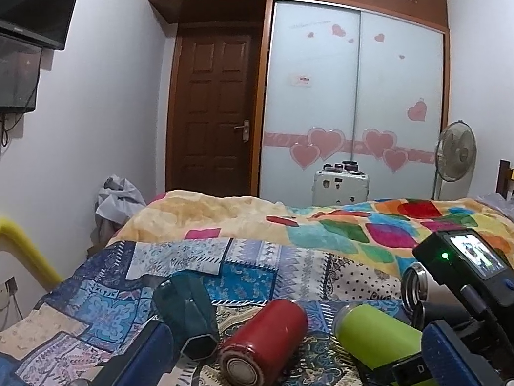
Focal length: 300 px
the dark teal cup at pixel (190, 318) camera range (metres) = 0.303
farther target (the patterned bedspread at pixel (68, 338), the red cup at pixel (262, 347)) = patterned bedspread
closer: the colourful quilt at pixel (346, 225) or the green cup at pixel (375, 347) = green cup
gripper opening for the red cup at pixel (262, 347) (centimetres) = 6.0
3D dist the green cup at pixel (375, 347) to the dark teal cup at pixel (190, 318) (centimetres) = 20.0
